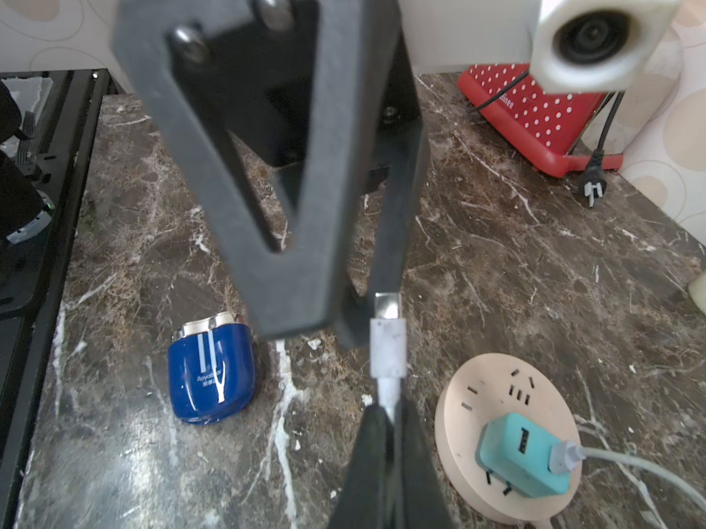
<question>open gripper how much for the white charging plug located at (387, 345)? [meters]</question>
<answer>0.010 meters</answer>
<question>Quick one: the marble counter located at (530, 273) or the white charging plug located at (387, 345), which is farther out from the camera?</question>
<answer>the marble counter</answer>
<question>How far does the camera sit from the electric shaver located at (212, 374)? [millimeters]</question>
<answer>228 millimeters</answer>
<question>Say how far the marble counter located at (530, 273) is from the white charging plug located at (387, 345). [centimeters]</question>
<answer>31.8 centimeters</answer>
